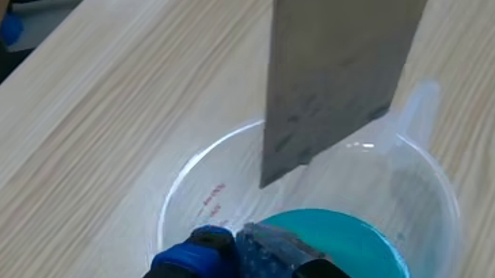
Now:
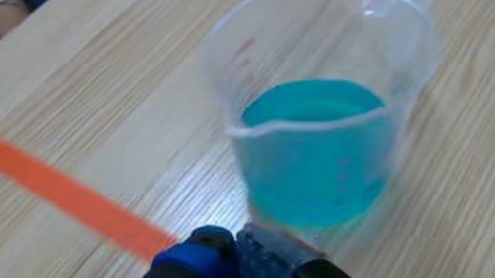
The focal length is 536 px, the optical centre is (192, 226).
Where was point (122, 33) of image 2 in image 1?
[79, 131]
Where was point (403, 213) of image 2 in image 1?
out of view
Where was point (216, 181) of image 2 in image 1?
out of view
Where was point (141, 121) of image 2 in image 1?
[105, 249]
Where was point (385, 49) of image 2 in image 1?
[390, 188]
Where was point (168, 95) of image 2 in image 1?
[135, 212]
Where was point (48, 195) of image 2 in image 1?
out of view
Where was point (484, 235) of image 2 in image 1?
out of view
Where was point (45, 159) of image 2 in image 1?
out of view
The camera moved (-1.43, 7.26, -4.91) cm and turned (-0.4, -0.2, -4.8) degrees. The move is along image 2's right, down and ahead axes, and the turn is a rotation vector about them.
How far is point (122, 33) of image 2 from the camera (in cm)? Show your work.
In image 1: (79, 131)
Lens distortion: small
Without the rotation = (79, 131) rotated by (0.4, 0.2, 4.8) degrees = (89, 118)
Shift in y = 118 - 33 = 85 px
Pixels from centre = 118 - 226 = -108 px
Depth = (focal length · move down - pixels from centre · move ahead) / shift = (536 · 7.26 - (-108) · (-4.91)) / 85 = (3891.36 - 530.28) / 85 = 3361.08 / 85 = 39.5 cm
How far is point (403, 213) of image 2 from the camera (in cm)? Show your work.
In image 1: out of view, so can't triangulate
Depth by eye ≈ 26.8 cm
